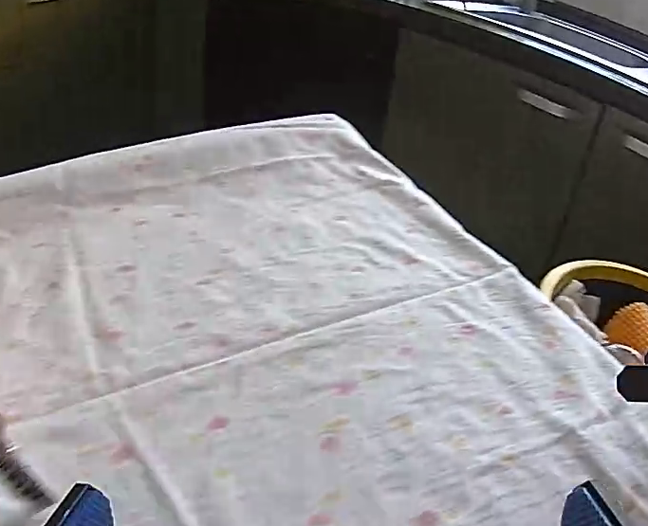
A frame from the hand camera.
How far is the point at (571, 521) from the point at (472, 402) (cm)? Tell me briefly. roughly 20.8 cm
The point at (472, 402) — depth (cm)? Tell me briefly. It's about 30.5 cm away.
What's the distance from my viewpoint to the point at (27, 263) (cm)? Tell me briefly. Roughly 35.7 cm from the viewpoint.
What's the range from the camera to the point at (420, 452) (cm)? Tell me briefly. Depth: 27.1 cm.
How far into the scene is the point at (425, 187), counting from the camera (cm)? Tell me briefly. That's 107.7 cm.
